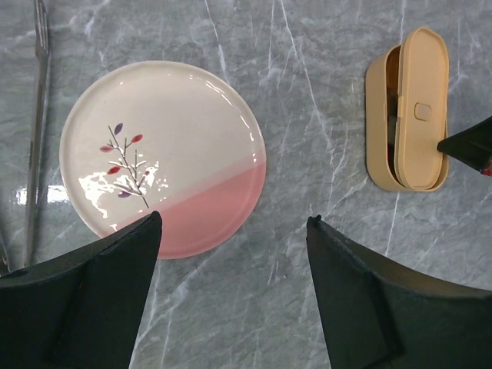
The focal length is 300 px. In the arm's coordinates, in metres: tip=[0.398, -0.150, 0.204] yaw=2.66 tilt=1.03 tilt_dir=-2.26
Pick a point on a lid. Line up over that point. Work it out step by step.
Lid: at (424, 61)
Spot straight below the gripper: (186, 220)
Gap right in the picture ≈ 0.284 m
Gap up in the picture ≈ 0.202 m
Picture right, in the arm's axes = (cos(yaw), sin(yaw)) = (cos(2.66), sin(2.66)) = (-0.886, 0.463)
Picture up, in the arm's axes = (-sin(yaw), cos(yaw)) = (-0.463, -0.886)
Move = gap right × picture right + gap up × picture up = 0.284 × (-0.886, 0.463) + 0.202 × (-0.463, -0.886) = (-0.345, -0.047) m
Target = tip + move = (0.398, -0.150) + (-0.345, -0.047) = (0.053, -0.197) m
Distance to move = √((-0.345)² + (-0.047)²) = 0.348 m
Lined up before the move (within 0.02 m)? 0.348 ≥ 0.02, so no
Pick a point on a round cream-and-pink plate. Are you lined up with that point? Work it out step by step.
Round cream-and-pink plate: at (159, 137)
Spot straight below the gripper: (186, 220)
Gap right in the picture ≈ -0.032 m
Gap up in the picture ≈ 0.086 m
Picture right, in the arm's axes = (cos(yaw), sin(yaw)) = (cos(2.66), sin(2.66)) = (-0.886, 0.463)
Picture up, in the arm's axes = (-sin(yaw), cos(yaw)) = (-0.463, -0.886)
Move = gap right × picture right + gap up × picture up = -0.032 × (-0.886, 0.463) + 0.086 × (-0.463, -0.886) = (-0.011, -0.091) m
Target = tip + move = (0.398, -0.150) + (-0.011, -0.091) = (0.387, -0.241) m
Distance to move = √((-0.011)² + (-0.091)²) = 0.092 m
Lined up (within 0.02 m)? 0.092 ≥ 0.02, so no
